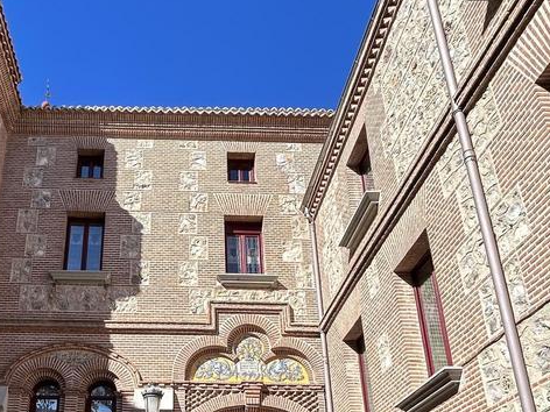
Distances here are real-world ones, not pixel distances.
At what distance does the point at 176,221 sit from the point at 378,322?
631 cm

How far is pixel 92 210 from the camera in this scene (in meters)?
14.6

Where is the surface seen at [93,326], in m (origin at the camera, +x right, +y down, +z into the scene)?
(-3.95, 2.63, 12.89)

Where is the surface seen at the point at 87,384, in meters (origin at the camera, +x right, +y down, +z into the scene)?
(-3.93, 3.77, 12.33)

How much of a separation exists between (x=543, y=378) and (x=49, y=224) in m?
11.4

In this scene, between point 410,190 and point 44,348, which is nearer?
point 410,190

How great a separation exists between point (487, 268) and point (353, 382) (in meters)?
5.60

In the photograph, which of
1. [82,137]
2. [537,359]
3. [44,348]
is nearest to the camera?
[537,359]

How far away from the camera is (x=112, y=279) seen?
13.6 metres

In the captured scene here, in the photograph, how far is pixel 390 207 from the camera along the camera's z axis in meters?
9.67

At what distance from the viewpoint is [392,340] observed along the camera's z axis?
9.55m

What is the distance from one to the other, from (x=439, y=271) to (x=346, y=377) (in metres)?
4.75

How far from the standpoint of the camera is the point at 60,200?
1454 centimetres

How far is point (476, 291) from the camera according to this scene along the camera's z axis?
23.8 ft

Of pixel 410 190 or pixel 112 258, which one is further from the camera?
pixel 112 258

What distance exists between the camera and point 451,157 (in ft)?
26.6

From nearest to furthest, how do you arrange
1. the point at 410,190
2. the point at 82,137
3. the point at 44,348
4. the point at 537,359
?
the point at 537,359 < the point at 410,190 < the point at 44,348 < the point at 82,137

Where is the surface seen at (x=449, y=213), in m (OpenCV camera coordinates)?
(2.02, 0.13, 8.01)

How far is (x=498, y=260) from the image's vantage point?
6.54 meters

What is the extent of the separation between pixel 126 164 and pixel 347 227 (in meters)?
6.59

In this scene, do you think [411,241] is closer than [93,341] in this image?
Yes

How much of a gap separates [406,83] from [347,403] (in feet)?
19.4

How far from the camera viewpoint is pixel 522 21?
684 cm
